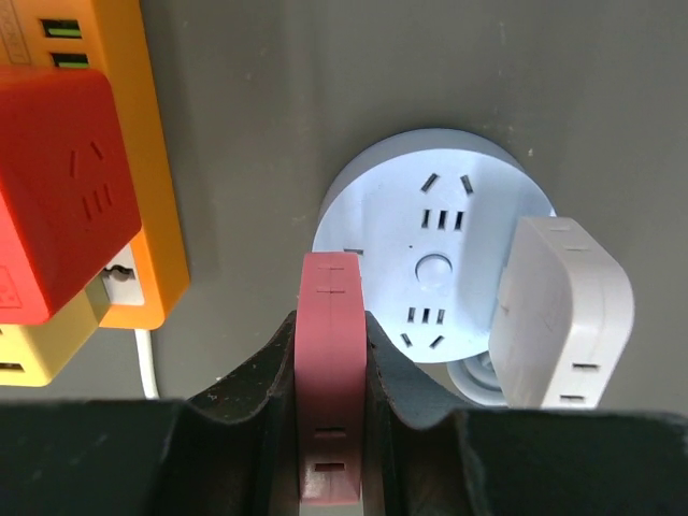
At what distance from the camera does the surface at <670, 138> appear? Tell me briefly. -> The surface at <670, 138> has a depth from the camera of 169 mm.
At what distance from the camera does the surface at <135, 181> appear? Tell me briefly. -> The surface at <135, 181> has a depth from the camera of 155 mm.
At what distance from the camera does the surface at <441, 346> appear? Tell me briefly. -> The surface at <441, 346> has a depth from the camera of 190 mm.
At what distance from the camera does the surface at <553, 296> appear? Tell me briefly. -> The surface at <553, 296> has a depth from the camera of 122 mm.
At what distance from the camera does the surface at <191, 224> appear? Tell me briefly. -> The surface at <191, 224> has a depth from the camera of 197 mm.
